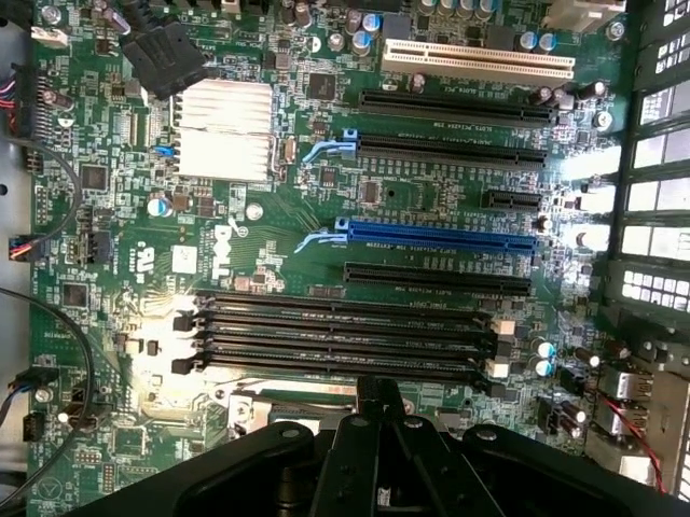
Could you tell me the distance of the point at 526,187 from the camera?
20.6 cm

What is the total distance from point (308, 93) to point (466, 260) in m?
0.110

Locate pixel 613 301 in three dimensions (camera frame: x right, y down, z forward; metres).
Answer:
(0.133, 0.019, 0.208)

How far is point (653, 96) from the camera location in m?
0.193

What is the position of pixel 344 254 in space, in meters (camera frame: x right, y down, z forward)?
(0.000, -0.004, 0.207)

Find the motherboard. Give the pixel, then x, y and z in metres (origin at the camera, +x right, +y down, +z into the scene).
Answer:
(268, 217), at (-0.036, -0.022, 0.205)

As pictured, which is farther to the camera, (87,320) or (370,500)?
(87,320)

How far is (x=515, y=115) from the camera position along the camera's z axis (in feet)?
0.634

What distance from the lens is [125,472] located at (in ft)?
0.711

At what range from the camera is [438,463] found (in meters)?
0.087

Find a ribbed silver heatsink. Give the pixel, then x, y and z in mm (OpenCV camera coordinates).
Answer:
[224, 128], at (-54, -61, 191)

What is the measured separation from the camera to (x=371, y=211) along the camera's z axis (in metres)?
0.206

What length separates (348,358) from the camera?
211 millimetres

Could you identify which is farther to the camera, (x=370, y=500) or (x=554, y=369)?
(x=554, y=369)

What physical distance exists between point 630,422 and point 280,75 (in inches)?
8.66

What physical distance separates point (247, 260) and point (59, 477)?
0.493ft

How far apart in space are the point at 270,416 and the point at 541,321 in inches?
5.67

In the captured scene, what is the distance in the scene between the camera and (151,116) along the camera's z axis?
0.199 metres
